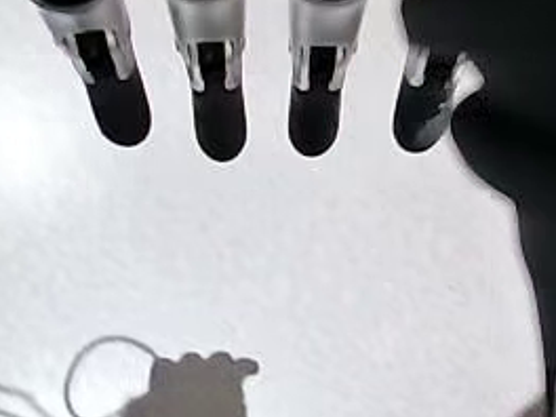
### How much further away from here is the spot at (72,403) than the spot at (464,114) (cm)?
44.2 centimetres

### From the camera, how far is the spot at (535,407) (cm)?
60.5 centimetres

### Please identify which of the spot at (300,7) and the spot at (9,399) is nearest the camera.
the spot at (300,7)

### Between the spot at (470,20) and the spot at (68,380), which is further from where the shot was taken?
the spot at (68,380)

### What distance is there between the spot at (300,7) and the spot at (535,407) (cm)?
55.5 centimetres

